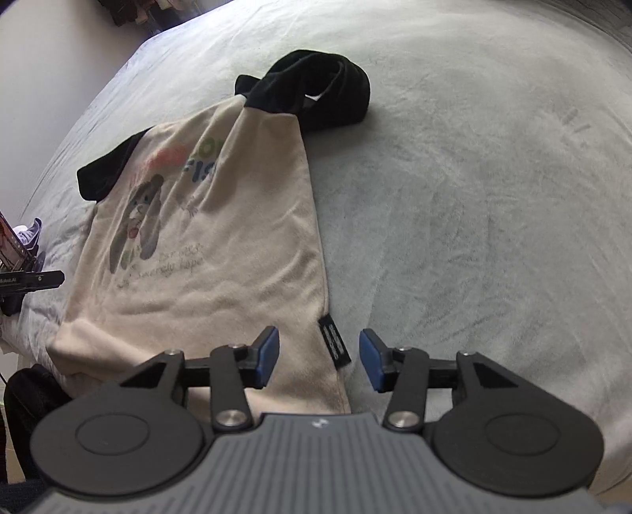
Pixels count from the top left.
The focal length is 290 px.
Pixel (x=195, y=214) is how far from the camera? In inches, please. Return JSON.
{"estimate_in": 11.4}
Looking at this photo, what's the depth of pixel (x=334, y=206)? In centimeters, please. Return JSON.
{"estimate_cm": 24.0}
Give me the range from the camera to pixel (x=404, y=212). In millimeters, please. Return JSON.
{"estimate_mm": 218}
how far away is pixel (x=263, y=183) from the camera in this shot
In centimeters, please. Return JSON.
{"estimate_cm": 26.8}
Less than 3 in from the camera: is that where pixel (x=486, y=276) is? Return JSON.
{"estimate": false}
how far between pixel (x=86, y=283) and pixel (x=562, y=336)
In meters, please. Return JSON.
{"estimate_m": 0.528}
